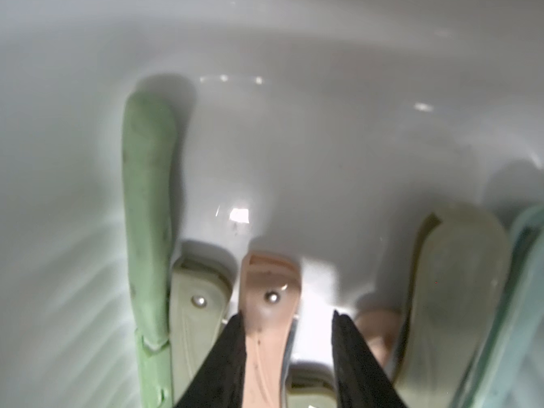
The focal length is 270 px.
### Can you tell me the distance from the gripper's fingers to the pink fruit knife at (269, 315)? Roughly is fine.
About 1 centimetre

